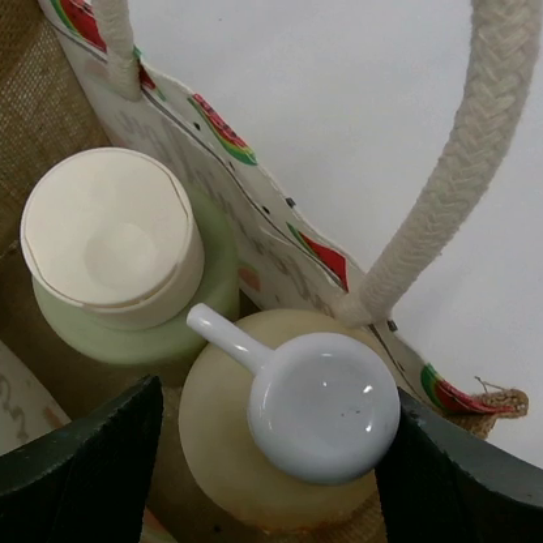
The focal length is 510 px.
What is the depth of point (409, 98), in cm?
32.9
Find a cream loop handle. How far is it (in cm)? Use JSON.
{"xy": [505, 25], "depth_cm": 7.3}
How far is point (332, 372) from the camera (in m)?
0.102
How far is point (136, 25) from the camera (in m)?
0.327
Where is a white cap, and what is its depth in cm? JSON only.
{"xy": [111, 244], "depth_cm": 13.9}
